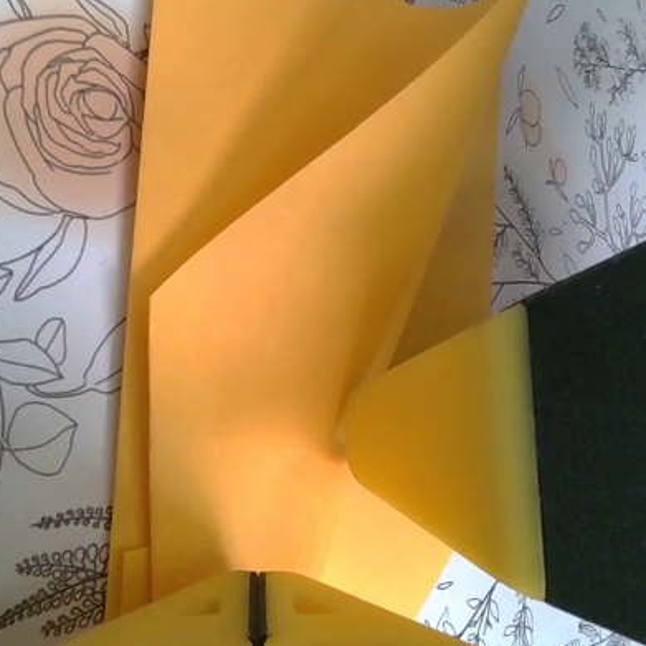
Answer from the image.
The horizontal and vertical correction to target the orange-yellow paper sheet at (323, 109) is 0.4 inches to the right and 2.5 inches up.
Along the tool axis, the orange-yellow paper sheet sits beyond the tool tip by 1.8 inches.
